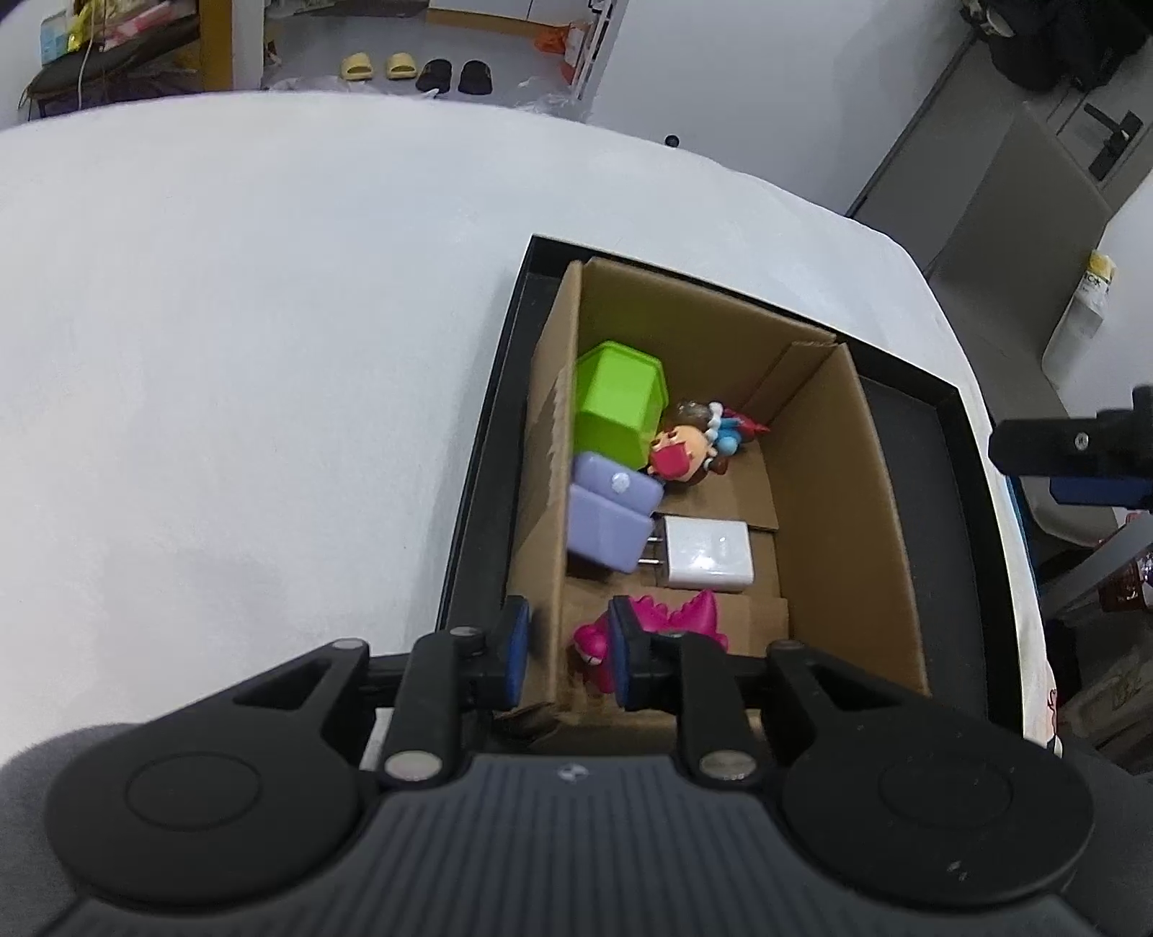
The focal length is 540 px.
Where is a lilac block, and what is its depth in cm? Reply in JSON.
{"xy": [610, 535], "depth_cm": 23.3}
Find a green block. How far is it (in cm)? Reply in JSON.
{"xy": [622, 395], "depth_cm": 25.9}
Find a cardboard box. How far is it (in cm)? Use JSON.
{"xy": [811, 489], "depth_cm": 27.6}
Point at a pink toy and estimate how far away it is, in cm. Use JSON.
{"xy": [698, 613], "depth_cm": 22.4}
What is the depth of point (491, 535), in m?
0.26
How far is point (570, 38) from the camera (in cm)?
155.8
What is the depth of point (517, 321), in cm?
34.8
